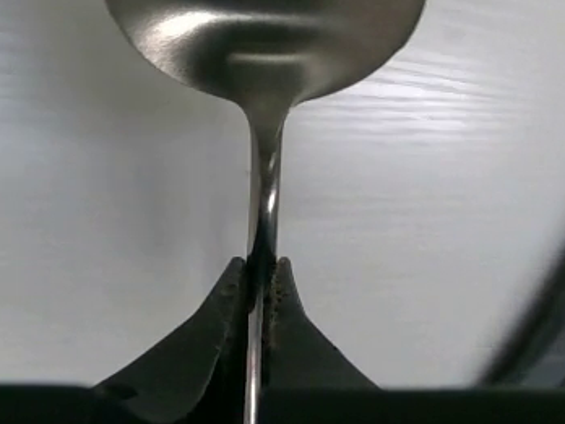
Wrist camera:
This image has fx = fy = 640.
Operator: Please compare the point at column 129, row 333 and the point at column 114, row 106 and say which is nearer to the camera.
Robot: The point at column 114, row 106 is the nearer one.
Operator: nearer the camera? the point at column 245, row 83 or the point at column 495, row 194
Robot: It looks like the point at column 245, row 83 is nearer.
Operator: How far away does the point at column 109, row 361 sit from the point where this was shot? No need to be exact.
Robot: Approximately 207 mm.
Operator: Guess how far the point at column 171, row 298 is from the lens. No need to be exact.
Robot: It's 196 mm away.
